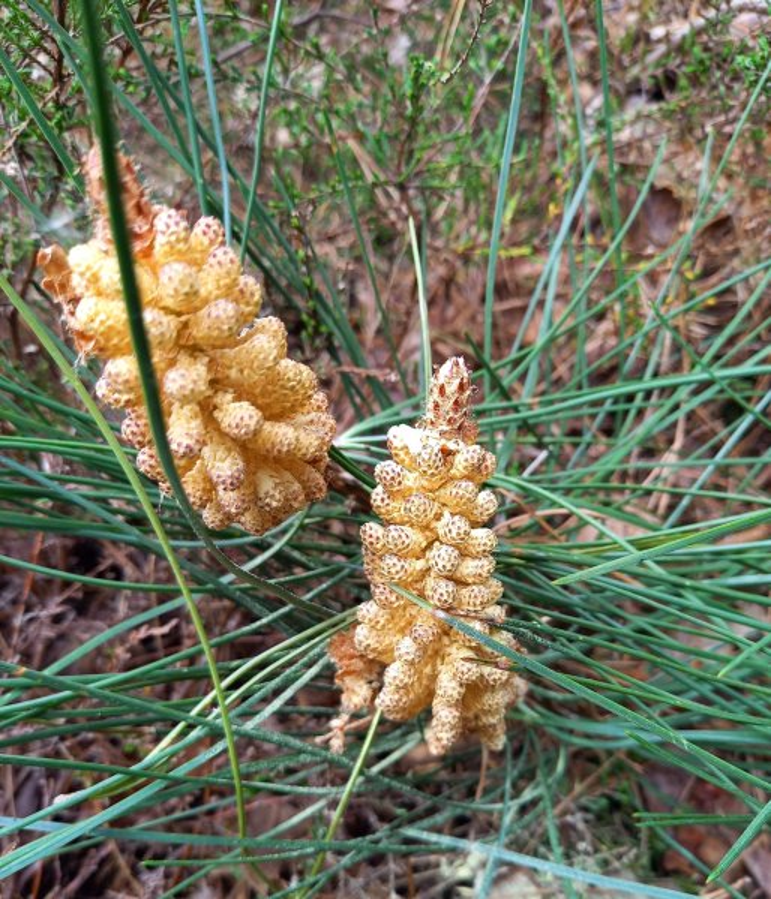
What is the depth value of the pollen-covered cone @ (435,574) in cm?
21.3
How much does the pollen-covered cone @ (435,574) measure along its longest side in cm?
6.5
